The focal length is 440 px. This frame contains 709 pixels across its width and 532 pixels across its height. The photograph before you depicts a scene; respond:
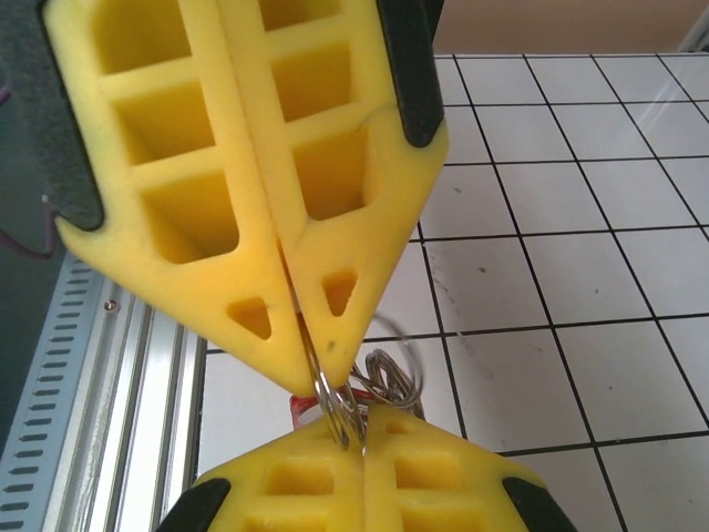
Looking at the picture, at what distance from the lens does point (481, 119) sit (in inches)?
20.79

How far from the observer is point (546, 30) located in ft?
2.11

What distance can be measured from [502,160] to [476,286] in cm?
17.4

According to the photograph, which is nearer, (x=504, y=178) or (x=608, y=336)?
(x=608, y=336)

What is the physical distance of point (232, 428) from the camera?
1.073 ft

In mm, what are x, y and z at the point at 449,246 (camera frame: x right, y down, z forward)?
(92, -23, 426)

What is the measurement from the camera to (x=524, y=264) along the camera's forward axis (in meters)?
0.42

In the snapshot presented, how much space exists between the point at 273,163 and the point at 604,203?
0.50m

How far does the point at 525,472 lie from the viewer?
0.07 meters

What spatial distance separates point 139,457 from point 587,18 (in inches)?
30.71

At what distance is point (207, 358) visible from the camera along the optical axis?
0.35 metres

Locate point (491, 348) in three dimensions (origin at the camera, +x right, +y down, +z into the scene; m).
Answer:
(0.117, 0.066, 0.372)

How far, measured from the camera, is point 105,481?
0.999ft

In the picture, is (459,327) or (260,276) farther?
(459,327)

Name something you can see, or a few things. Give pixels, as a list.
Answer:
- keyring [346,412]
- key [300,412]

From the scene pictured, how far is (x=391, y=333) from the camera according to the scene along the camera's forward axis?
37.5cm

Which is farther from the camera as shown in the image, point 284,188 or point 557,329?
point 557,329

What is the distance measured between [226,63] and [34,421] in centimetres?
37.7
